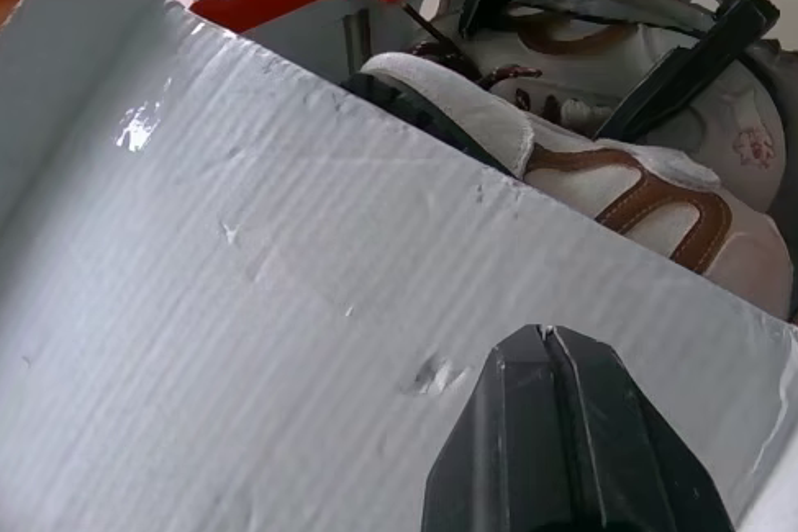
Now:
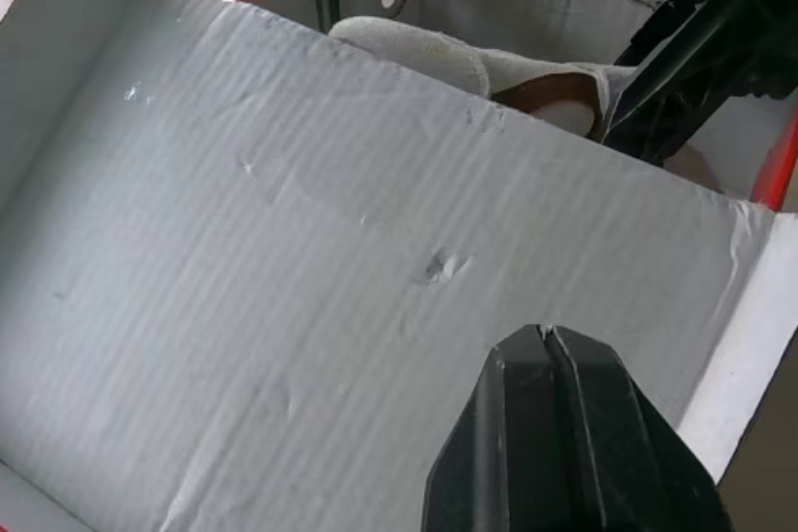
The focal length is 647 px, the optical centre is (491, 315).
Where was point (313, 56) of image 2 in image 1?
[313, 108]
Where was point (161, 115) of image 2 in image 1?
[147, 164]
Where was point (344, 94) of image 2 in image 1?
[343, 156]
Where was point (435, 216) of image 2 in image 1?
[430, 314]
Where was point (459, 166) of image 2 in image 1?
[463, 254]
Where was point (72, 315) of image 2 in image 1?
[39, 383]
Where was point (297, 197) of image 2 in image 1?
[280, 276]
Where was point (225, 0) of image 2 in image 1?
[226, 36]
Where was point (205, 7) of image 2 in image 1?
[204, 43]
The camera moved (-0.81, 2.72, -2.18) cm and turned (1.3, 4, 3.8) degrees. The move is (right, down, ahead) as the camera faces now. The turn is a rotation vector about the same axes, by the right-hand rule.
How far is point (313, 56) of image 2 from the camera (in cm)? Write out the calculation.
In image 1: (313, 108)
Lens distortion: small
With the camera's turn undone = (313, 108) rotated by (-1.3, -4, -3.8) degrees = (252, 133)
Shift in y = 133 − 56 = 77 px
Pixels from centre = 133 − 315 = -182 px
Depth = (focal length × move down − pixels from centre × move ahead) / shift = (647 × 2.72 − (-182) × (-2.18)) / 77 = (1759.84 − 396.76) / 77 = 1363.08 / 77 = 17.7 cm
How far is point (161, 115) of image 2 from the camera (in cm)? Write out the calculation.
In image 1: (147, 164)
Lens distortion: small
With the camera's turn undone = (147, 164) rotated by (-1.3, -4, -3.8) degrees = (79, 199)
Shift in y = 199 − 115 = 84 px
Pixels from centre = 199 − 315 = -116 px
Depth = (focal length × move down − pixels from centre × move ahead) / shift = (647 × 2.72 − (-116) × (-2.18)) / 84 = (1759.84 − 252.88) / 84 = 1506.96 / 84 = 17.9 cm
